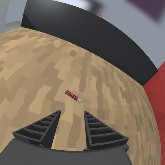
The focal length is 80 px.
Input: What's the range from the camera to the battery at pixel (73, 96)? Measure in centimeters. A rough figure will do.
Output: 18 centimeters
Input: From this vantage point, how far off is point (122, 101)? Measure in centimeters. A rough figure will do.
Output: 28 centimeters
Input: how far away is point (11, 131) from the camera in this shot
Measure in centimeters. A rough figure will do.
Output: 8 centimeters
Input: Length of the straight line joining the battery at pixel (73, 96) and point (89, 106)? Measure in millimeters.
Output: 51 millimeters
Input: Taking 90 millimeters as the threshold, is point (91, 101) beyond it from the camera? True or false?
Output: True
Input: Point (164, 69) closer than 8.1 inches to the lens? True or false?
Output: False
